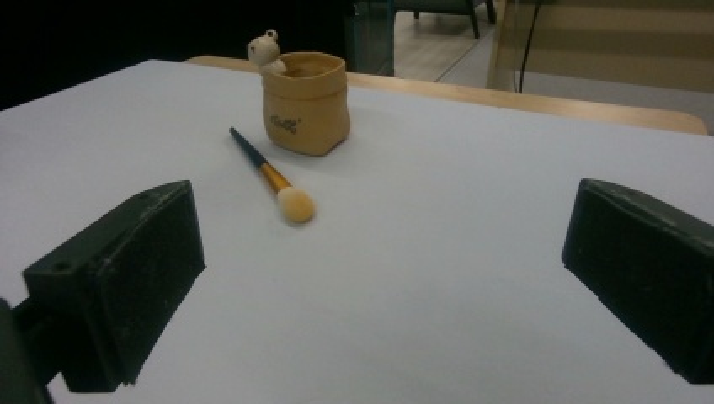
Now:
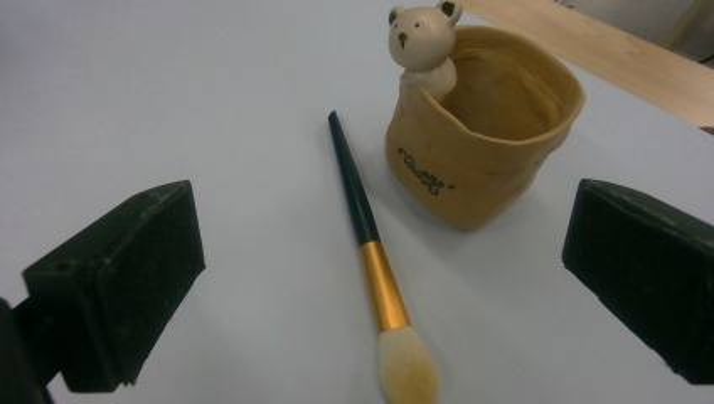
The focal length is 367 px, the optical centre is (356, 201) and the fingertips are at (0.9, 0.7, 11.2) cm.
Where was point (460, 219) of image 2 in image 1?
[315, 146]
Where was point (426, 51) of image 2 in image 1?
[265, 52]
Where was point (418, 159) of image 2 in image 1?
[280, 114]
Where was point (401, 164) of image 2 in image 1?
[274, 127]
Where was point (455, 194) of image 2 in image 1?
[304, 125]
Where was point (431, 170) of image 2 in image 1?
[287, 116]
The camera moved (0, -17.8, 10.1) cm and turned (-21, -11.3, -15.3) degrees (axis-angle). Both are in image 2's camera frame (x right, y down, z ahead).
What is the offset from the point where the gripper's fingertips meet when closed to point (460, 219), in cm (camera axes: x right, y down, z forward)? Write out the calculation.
Same point in image 1: (315, 146)
Lens distortion: small
Corrected for the turn = (315, 146) rotated by (21, 11.3, 15.3) degrees = (425, -6)
Parallax in y = -6 - 219 = -225 px
Pixels from centre = -6 - 201 = -207 px
Depth = (focal length × move down - pixels from centre × move ahead) / parallax = (367 × (-17.8) - (-207) × 10.1) / (-225) = (-6532.6 - (-2090.7)) / (-225) = -4441.9 / (-225) = 19.7 cm
Right of the camera = (x - centre x) × depth / focal length = (460 - 356) × 19.7 / 367 = 5.6 cm
Down from the camera = (y - centre y) × depth / focal length = (219 - 201) × 19.7 / 367 = 1.0 cm
Offset = (right, down, depth) - fingertips = (5.6, 1.0, 19.7) - (0.9, 0.7, 11.2) = (4.7, 0.3, 8.5) cm
Between the fingers? no
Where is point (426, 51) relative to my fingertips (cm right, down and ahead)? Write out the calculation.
Same point in image 1: (265, 52)
Lens distortion: small
Corrected for the turn = (265, 52) rotated by (21, 11.3, 15.3) degrees = (399, -151)
Parallax in y = -151 - 51 = -202 px
Pixels from centre = -151 - 201 = -352 px
Depth = (focal length × move down - pixels from centre × move ahead) / parallax = (367 × (-17.8) - (-352) × 10.1) / (-202) = (-6532.6 - (-3555.2)) / (-202) = -2977.4 / (-202) = 14.7 cm
Right of the camera = (x - centre x) × depth / focal length = (426 - 356) × 14.7 / 367 = 2.8 cm
Down from the camera = (y - centre y) × depth / focal length = (51 - 201) × 14.7 / 367 = -6.0 cm
Offset = (right, down, depth) - fingertips = (2.8, -6.0, 14.7) - (0.9, 0.7, 11.2) = (1.9, -6.7, 3.5) cm
Between the fingers? no
